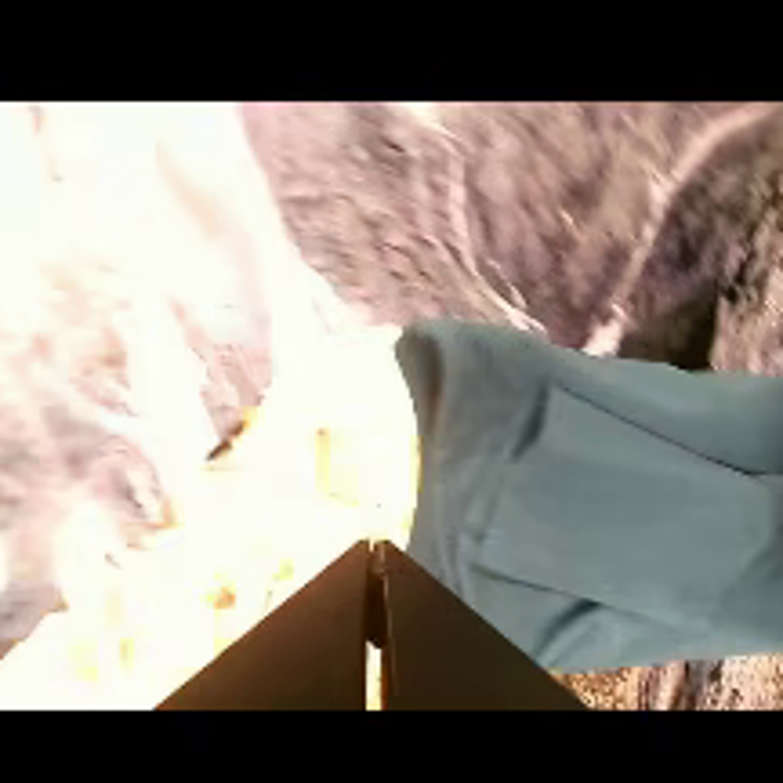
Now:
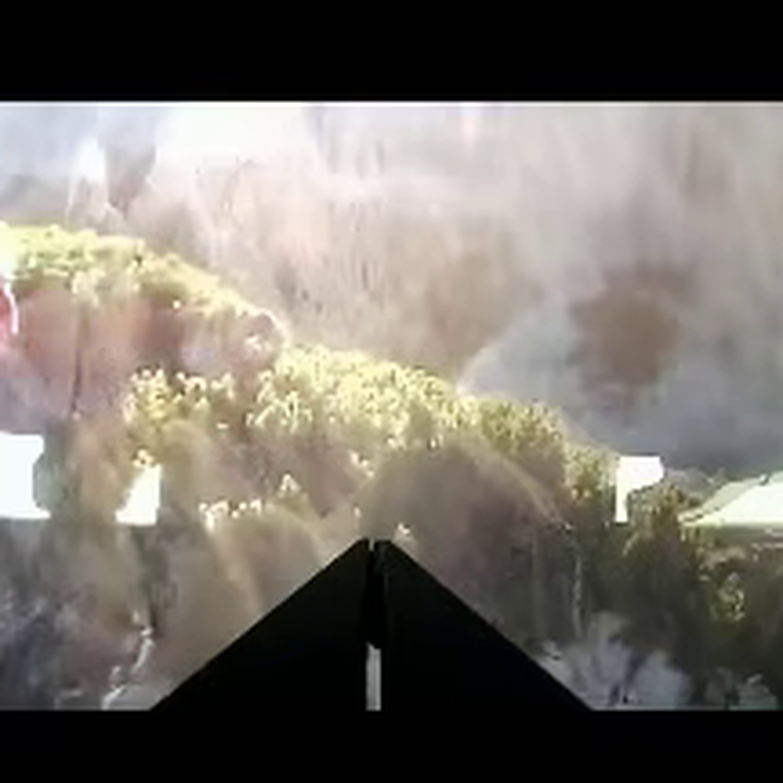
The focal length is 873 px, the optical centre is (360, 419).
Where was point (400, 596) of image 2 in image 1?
on the gripper
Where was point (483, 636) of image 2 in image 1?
on the gripper
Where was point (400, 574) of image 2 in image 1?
on the gripper
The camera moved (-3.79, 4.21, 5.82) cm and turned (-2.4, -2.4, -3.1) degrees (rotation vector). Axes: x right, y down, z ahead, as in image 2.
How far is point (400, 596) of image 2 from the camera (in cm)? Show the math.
Match in image 1: it moves with the camera, so can't triangulate
Depth by eye ≈ 13.3 cm
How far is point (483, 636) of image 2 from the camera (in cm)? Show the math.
Match in image 1: it moves with the camera, so can't triangulate
Depth by eye ≈ 11.8 cm
